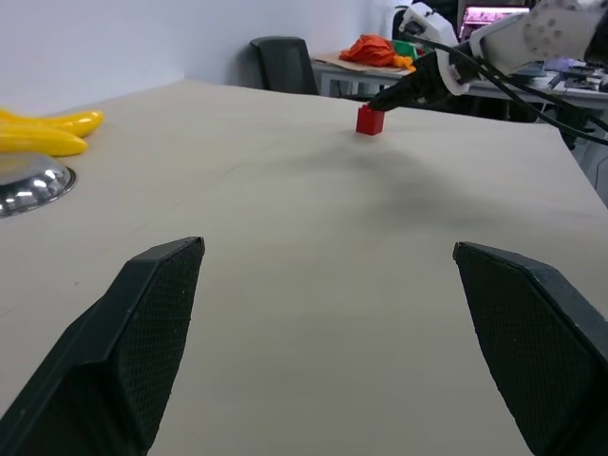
What width must the gripper clear to close on the red cube @ (x=370, y=121), in centimetres? Just the number.
Answer:
4.0
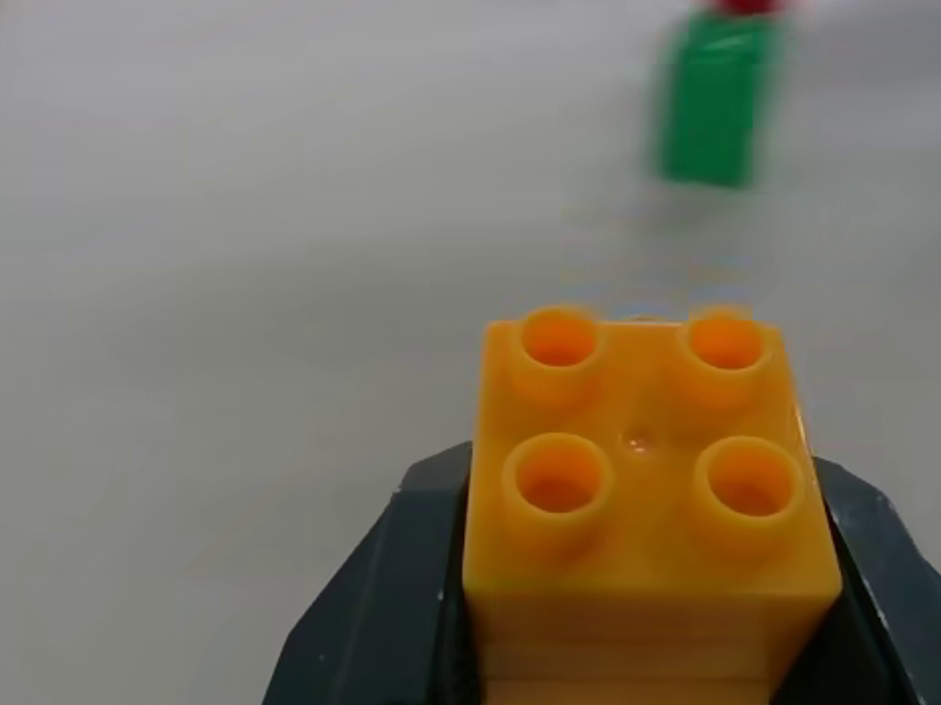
What width must the gripper clear to close on the green block @ (x=709, y=117), in centimetres? Just the number.
Answer:
3.0
